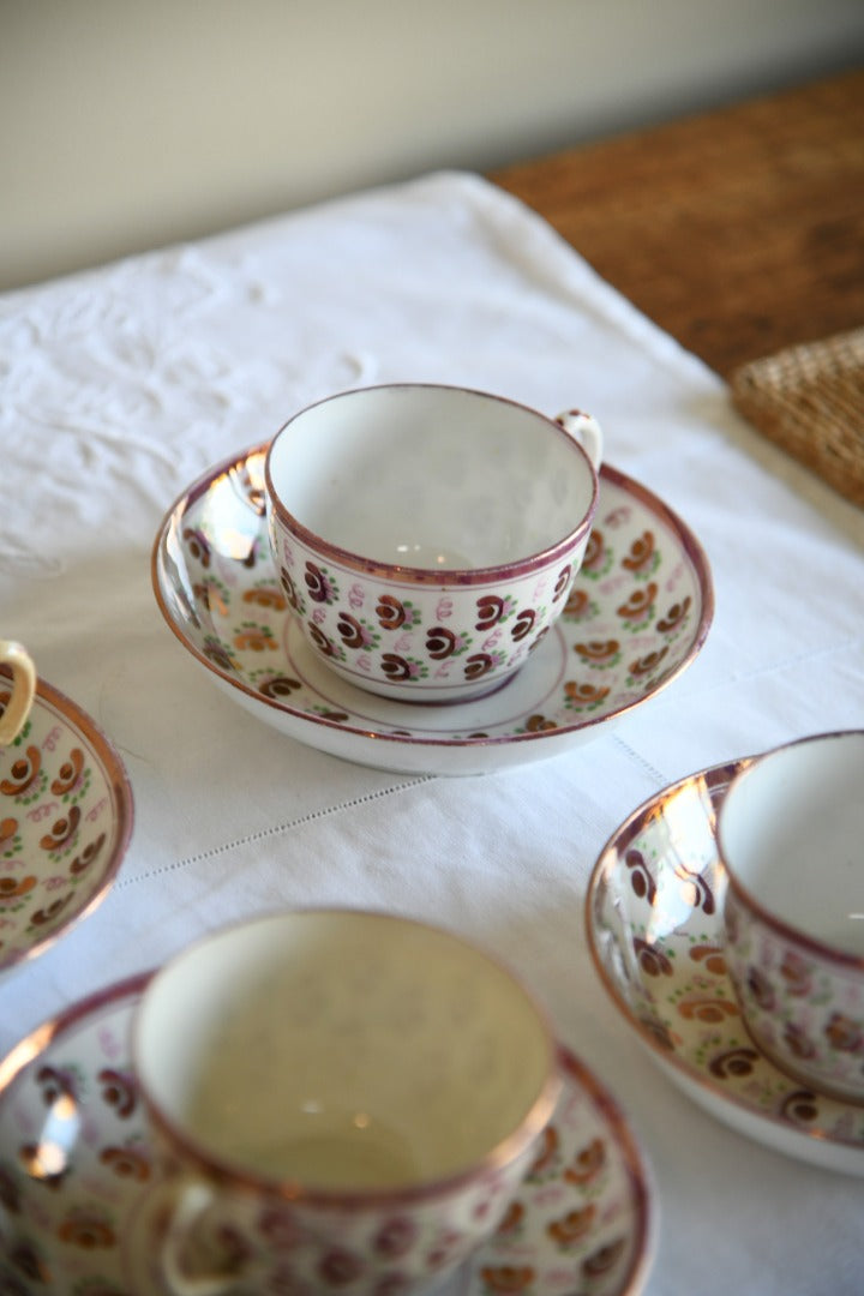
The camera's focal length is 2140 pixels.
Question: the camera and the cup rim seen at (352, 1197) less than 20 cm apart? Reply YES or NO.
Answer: NO

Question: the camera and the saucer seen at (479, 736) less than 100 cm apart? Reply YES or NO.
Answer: YES

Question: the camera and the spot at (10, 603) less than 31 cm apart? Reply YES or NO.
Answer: NO

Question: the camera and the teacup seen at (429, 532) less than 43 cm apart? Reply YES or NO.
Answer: NO

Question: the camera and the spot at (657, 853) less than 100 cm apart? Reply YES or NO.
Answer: YES

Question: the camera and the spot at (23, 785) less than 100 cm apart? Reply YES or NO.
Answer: YES

